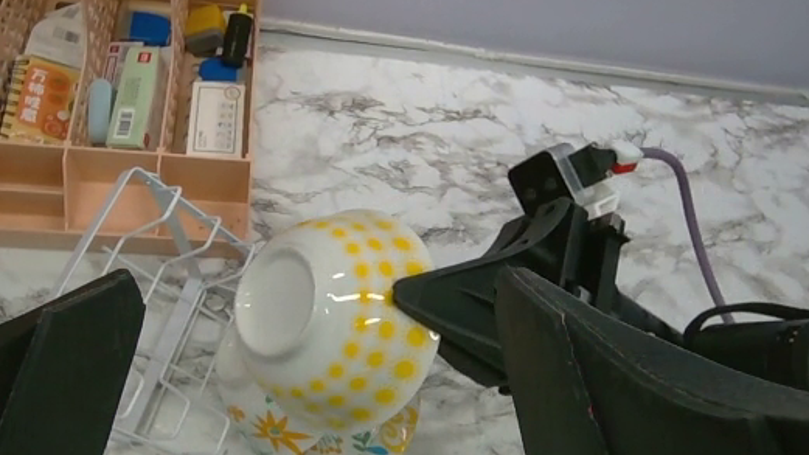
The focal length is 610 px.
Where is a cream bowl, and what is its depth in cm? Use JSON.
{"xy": [329, 345], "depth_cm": 27.5}
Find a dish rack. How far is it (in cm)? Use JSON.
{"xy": [171, 413], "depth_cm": 53.1}
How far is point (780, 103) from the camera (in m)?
0.866
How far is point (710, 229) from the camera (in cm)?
73.8
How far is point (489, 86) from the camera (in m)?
0.772
